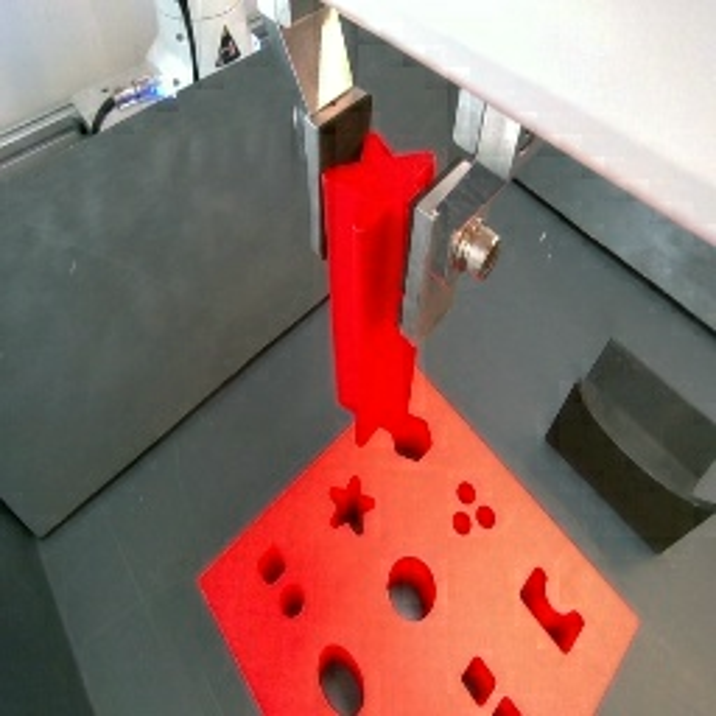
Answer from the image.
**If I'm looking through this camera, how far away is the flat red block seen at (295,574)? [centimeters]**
32.6 centimeters

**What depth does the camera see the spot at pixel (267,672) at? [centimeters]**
29.7 centimeters

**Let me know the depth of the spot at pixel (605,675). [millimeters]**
298 millimeters

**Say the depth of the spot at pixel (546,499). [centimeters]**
40.7 centimeters

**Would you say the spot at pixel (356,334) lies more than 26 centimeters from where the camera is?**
no

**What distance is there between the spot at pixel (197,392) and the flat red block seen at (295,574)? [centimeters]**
18.8 centimeters

